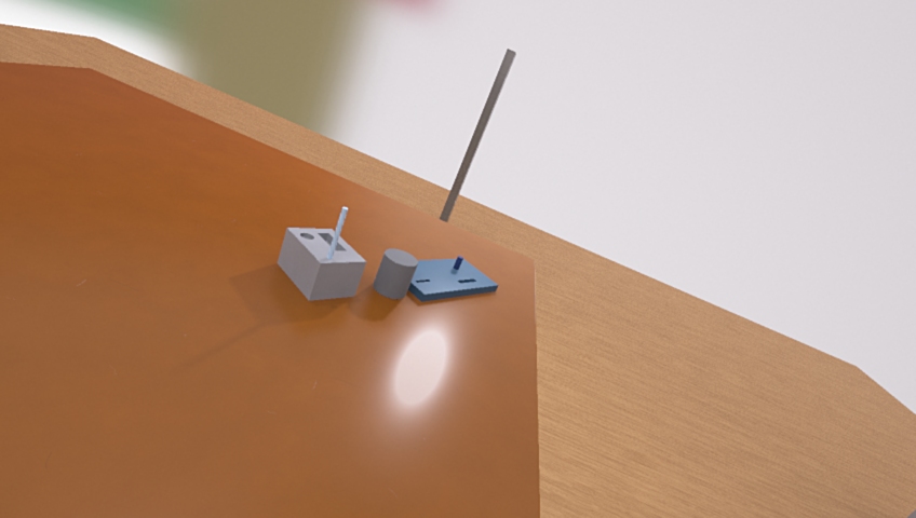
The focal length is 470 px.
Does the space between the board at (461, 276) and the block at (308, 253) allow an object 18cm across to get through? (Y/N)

N

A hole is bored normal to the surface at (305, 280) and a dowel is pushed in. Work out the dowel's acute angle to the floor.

0°

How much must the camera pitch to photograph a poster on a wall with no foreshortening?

20°

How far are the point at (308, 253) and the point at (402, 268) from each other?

11cm

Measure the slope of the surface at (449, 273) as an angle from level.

1°

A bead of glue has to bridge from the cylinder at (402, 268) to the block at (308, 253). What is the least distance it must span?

4cm

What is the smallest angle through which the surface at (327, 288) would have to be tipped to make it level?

90°

